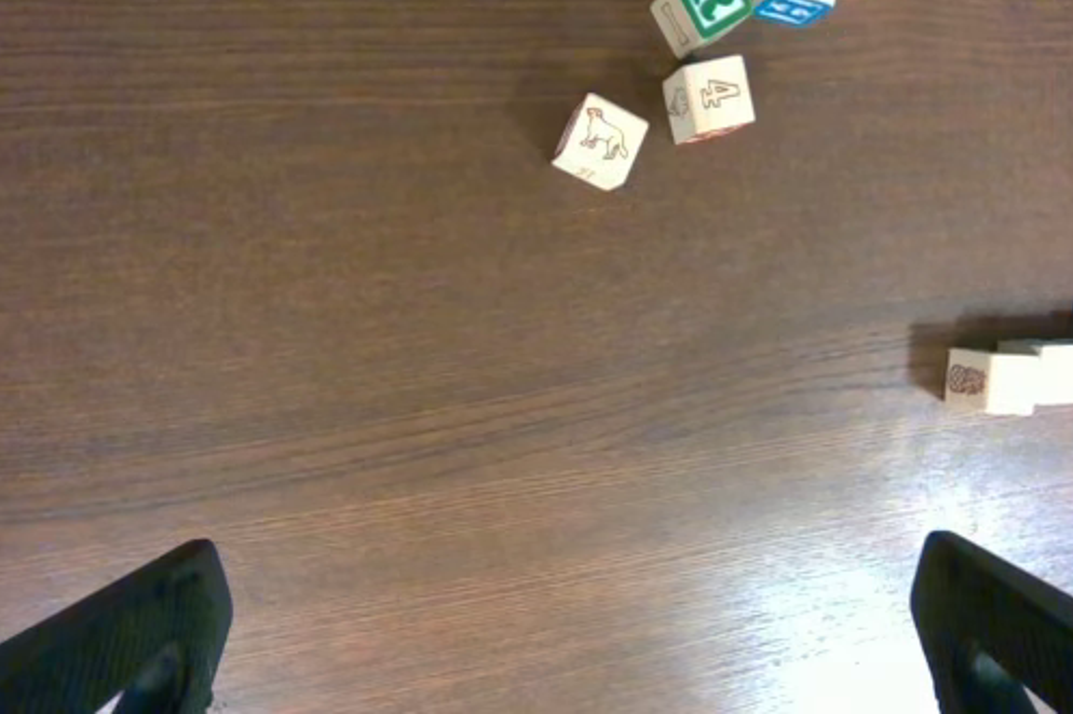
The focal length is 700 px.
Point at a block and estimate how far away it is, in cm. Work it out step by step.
Location: (707, 89)
Edges: (668, 107), (747, 92)
Size in pixels = sqrt((747 - 668)^2 + (107 - 92)^2) = 80 px
Real size: about 3.6 cm
Distance = focal length * real size / size in pixels = 700 * 3.6 / 80 = 31.5 cm
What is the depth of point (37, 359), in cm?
29.2
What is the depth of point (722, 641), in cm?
36.4
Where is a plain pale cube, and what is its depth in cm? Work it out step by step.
Location: (605, 132)
Edges: (584, 177), (618, 108)
Size in pixels = sqrt((618 - 584)^2 + (177 - 108)^2) = 77 px
Real size: about 3.3 cm
Distance = focal length * real size / size in pixels = 700 * 3.3 / 77 = 30.0 cm
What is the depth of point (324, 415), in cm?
31.7
